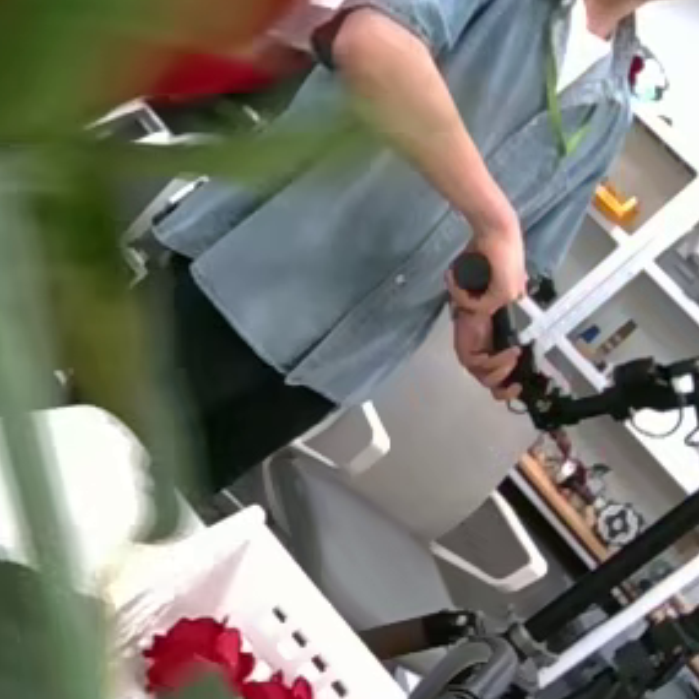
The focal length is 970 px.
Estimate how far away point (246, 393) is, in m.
1.311
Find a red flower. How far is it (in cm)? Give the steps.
Location: (199, 638)
Opposite edges: (145, 657), (246, 651)
Size in pixels = sqrt((246 - 145)^2 + (657 - 651)^2) = 101 px
Real size ≈ 7.4 cm
Distance from the camera = focal length * real size / size in pixels = 970 * 7.4 / 101 = 71.1 cm
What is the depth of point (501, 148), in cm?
117.6
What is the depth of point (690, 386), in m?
1.123
